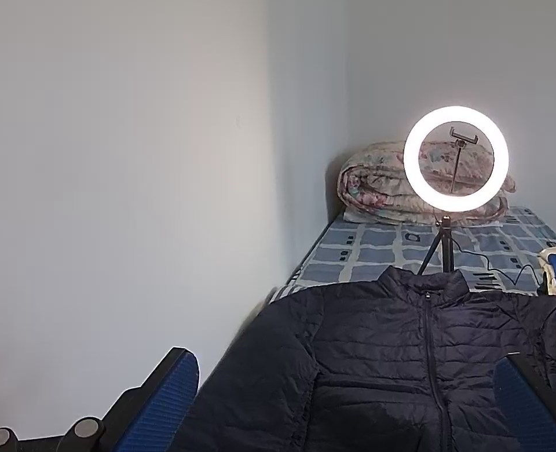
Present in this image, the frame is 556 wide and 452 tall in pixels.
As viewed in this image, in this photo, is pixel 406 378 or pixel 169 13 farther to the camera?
pixel 406 378

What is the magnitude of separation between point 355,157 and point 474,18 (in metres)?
1.023

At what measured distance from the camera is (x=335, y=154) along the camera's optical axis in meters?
1.482

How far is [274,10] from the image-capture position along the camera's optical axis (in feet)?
2.554

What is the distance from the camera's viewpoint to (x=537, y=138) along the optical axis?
1449 mm

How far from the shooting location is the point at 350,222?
4.654ft

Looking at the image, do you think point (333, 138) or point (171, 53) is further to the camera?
point (333, 138)

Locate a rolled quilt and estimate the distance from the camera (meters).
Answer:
(381, 192), 1.349 meters

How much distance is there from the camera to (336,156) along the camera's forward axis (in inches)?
59.44

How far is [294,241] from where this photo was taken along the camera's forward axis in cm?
104.9

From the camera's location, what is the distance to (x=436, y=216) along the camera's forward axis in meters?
1.324

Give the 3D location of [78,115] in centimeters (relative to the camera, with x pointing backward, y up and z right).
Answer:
(-33.0, 12.1, -21.9)

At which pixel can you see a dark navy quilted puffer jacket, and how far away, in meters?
[388,407], 0.448 meters

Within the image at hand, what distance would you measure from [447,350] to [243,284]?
17.05 inches

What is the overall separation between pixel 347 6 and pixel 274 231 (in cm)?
136.7

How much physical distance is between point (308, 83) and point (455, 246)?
0.738 meters

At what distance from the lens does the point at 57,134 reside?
12.14 inches

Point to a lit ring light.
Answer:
(455,163)

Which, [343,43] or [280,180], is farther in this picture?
[343,43]

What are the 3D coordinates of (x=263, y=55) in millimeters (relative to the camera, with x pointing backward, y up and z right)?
(-756, 389, -45)
